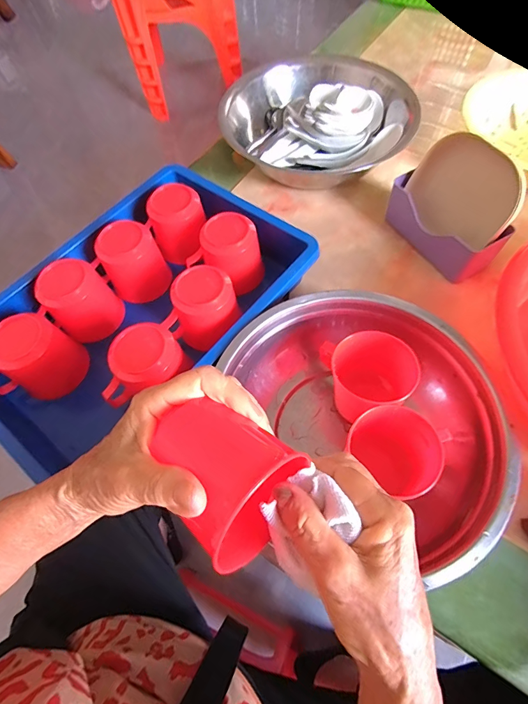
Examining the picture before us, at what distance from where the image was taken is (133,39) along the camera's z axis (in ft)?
4.094

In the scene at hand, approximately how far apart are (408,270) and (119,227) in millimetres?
359

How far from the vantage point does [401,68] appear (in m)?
0.694

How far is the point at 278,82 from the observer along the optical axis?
23.13 inches

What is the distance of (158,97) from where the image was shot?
140.5cm

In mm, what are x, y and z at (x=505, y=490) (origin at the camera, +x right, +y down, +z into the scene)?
(188, 108, 287)

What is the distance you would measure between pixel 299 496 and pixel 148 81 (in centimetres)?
163.9

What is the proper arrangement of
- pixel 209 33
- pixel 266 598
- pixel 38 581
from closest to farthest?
pixel 38 581 < pixel 266 598 < pixel 209 33

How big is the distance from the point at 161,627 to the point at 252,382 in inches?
10.48

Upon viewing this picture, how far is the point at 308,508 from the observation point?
0.677ft

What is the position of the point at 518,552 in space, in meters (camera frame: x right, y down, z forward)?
(0.228, 0.179, 0.329)

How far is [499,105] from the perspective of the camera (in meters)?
0.590

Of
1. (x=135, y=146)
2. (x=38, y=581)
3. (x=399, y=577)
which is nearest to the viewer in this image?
(x=399, y=577)

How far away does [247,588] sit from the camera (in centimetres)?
72.4

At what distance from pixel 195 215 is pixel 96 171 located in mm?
1257

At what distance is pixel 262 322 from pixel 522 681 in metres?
0.365

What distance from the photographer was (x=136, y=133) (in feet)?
4.832

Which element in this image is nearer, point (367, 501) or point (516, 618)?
point (367, 501)

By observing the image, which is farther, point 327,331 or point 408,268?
point 408,268

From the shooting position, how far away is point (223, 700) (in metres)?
0.323

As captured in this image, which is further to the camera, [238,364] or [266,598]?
[266,598]

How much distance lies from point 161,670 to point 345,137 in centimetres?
65.5

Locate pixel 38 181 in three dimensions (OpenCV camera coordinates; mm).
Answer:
(-852, -645, 1392)
